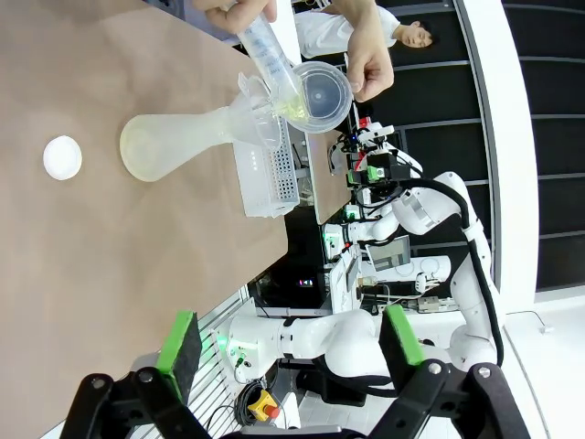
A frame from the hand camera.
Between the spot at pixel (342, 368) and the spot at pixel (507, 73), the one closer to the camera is the spot at pixel (342, 368).
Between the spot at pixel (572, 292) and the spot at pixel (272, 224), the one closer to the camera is the spot at pixel (272, 224).
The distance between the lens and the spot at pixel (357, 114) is 3.97 meters.
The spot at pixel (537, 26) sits 3.14 meters from the camera.
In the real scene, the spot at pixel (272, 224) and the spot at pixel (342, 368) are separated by 0.42 meters, point to point.
